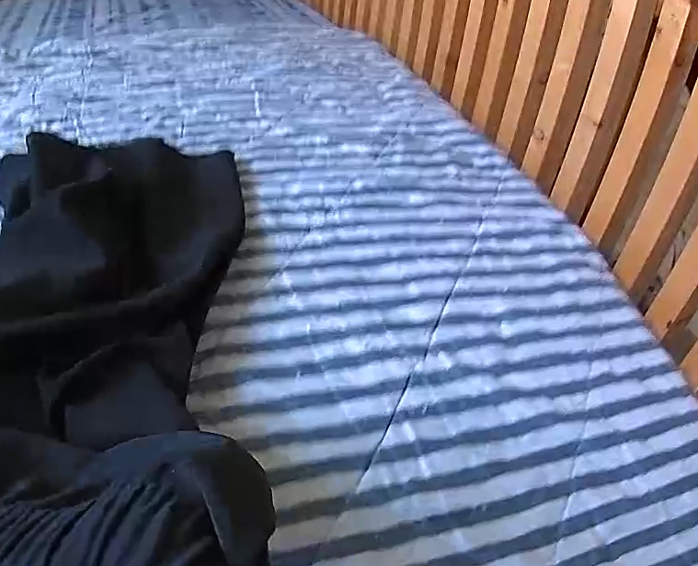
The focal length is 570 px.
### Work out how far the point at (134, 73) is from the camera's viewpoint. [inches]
Somewhere near 24.1 inches.

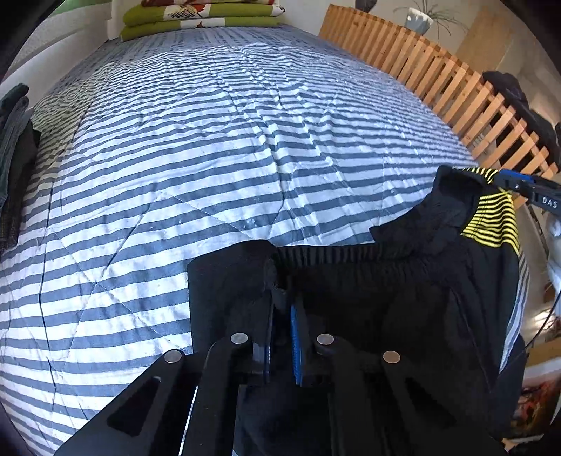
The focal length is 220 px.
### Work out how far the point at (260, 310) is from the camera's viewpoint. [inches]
Somewhere near 3.9 inches.

